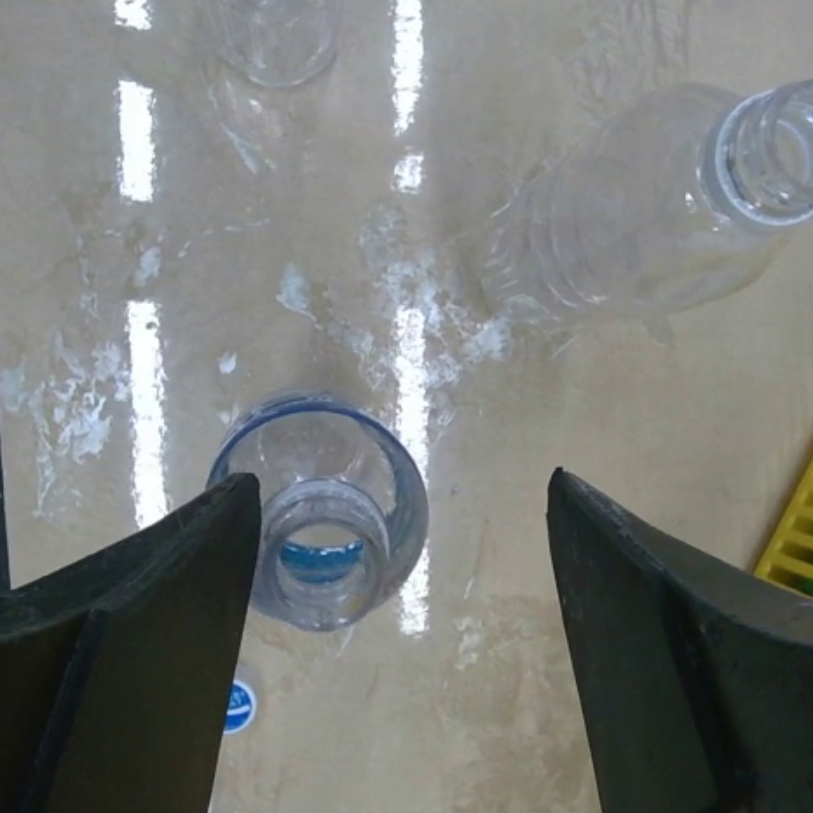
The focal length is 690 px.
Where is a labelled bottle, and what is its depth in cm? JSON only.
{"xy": [667, 211], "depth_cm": 18.0}
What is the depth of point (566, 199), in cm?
21.5
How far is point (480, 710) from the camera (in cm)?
36.7
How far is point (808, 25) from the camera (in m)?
0.359
